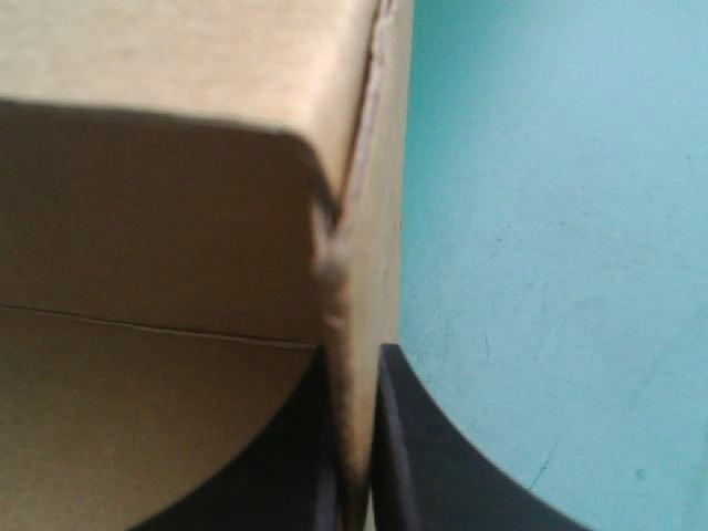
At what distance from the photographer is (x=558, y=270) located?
266 millimetres

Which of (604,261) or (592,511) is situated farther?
(604,261)

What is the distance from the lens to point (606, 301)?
0.843ft

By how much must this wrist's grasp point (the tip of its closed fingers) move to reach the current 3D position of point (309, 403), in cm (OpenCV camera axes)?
(-0.9, -0.5, -3.1)

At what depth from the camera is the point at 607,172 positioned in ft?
0.964

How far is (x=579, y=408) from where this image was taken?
0.765ft

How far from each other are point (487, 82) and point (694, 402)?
201mm

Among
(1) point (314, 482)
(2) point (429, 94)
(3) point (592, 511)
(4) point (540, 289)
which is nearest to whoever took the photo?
(1) point (314, 482)

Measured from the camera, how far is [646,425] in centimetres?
22.9

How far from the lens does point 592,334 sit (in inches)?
9.81

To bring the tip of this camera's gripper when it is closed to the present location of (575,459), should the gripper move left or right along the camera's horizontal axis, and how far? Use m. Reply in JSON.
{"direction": "right", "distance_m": 0.089}

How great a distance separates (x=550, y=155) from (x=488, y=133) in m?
0.036

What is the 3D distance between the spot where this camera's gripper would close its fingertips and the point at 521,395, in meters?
0.139

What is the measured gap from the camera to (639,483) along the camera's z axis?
21.8 centimetres

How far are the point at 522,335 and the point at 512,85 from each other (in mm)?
158

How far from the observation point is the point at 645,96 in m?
0.320

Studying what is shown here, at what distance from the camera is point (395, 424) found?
8.6 centimetres

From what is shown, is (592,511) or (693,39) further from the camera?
(693,39)

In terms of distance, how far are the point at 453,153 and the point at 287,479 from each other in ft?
0.841

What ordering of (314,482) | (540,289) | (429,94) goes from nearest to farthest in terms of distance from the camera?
1. (314,482)
2. (540,289)
3. (429,94)

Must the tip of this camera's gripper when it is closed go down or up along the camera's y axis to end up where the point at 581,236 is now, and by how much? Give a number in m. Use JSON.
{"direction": "up", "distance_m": 0.034}

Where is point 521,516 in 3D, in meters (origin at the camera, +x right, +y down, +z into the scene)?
(0.019, 0.031, 0.062)

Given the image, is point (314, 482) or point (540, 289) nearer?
point (314, 482)

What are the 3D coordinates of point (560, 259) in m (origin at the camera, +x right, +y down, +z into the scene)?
(0.102, 0.010, 0.269)

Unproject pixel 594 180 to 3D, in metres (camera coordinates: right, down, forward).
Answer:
(0.128, -0.031, 0.291)

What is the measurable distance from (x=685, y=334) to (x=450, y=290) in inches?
4.12

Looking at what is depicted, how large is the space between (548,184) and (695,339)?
0.100 meters
